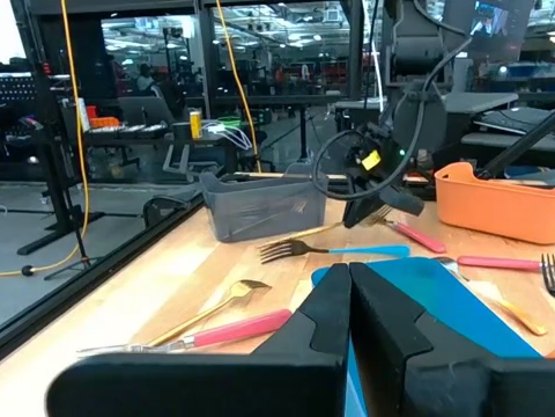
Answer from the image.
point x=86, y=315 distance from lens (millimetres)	424
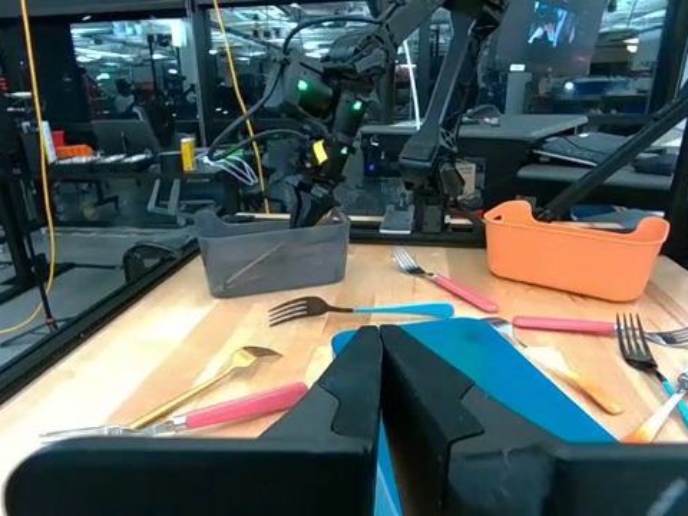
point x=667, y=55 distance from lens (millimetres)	3351
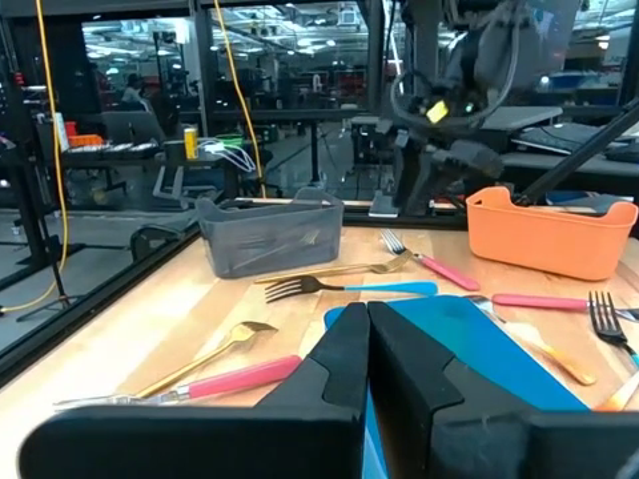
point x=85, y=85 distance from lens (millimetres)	3565
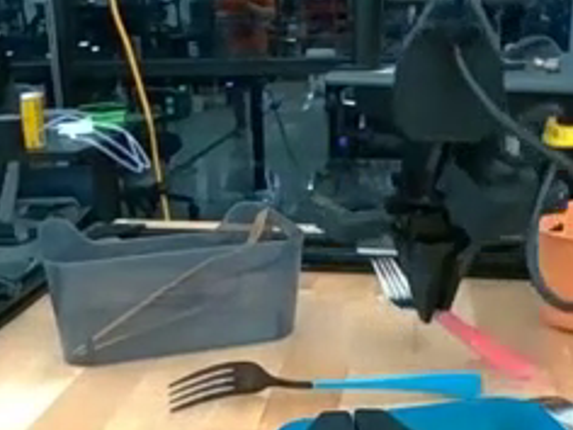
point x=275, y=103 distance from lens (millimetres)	3564
